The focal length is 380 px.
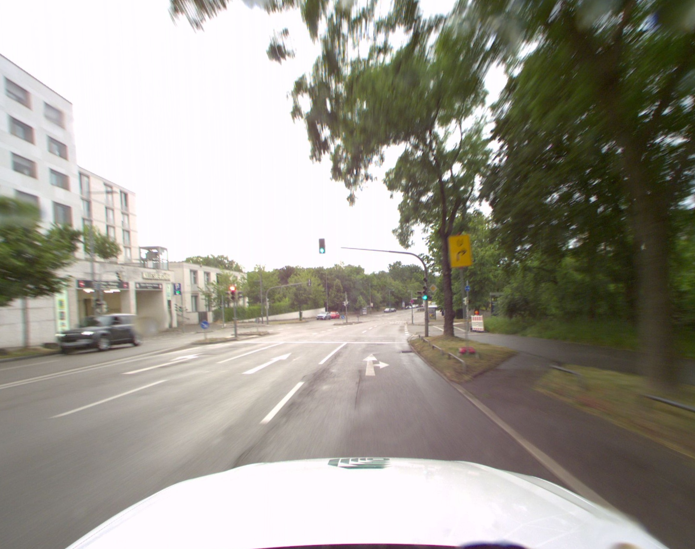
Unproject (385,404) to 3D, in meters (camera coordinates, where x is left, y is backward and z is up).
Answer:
(-0.66, -6.30, -2.22)

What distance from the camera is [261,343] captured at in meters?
19.5

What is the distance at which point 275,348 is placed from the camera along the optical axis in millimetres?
16341

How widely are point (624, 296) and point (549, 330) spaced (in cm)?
398

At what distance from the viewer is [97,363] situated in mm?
12568

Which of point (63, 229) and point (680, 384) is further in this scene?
point (63, 229)

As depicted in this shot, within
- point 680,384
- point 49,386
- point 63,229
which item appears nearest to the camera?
point 680,384

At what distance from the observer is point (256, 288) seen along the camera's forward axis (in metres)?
65.3

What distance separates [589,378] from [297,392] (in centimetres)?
556

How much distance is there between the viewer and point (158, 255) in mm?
45875

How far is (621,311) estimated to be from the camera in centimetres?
1414

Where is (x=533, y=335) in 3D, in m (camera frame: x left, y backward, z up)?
(-8.79, -17.40, -2.87)

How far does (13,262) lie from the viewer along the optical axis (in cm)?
1731

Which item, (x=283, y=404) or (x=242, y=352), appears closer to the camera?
(x=283, y=404)

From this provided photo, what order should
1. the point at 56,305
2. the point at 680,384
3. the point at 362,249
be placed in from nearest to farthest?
the point at 680,384, the point at 362,249, the point at 56,305

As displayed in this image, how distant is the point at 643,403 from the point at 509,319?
19.6m

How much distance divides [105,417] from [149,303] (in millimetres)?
44318

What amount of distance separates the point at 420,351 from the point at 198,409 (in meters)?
9.55

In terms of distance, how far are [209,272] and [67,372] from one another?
52752 millimetres

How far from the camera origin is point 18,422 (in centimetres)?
547

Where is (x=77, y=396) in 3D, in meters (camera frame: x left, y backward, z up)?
(5.14, -7.08, -2.32)

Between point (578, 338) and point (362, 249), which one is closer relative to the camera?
point (578, 338)

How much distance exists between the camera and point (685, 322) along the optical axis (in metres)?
10.8
